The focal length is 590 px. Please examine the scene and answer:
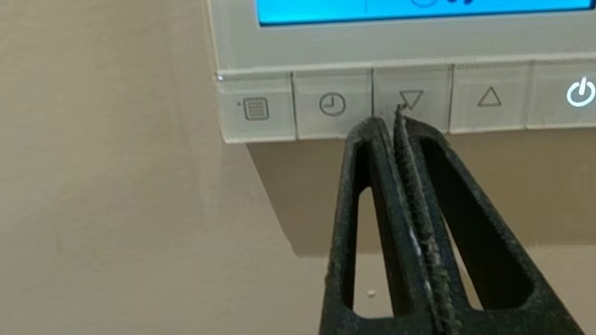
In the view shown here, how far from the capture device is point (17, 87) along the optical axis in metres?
0.13

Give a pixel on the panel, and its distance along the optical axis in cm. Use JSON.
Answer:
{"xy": [427, 45], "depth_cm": 10.9}

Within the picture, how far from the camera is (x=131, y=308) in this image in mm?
165

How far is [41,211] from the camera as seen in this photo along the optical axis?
0.15m

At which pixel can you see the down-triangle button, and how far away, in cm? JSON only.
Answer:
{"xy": [412, 101], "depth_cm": 11.4}

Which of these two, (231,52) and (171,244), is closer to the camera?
(231,52)

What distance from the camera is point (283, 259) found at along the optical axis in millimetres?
155

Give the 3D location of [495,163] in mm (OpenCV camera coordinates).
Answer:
(48, -1, 139)

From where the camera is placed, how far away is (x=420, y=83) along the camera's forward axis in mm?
112

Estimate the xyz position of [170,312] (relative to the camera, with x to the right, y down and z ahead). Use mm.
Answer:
(-36, 41, 166)

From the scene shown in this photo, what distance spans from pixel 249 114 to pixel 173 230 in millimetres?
49

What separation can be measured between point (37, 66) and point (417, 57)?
8.2 centimetres

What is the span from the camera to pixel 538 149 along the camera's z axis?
5.38 inches

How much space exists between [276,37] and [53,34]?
5.1 centimetres

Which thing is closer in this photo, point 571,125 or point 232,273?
point 571,125

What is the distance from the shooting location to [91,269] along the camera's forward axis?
15.8cm

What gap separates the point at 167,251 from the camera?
0.508ft

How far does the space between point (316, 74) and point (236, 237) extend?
5.7cm
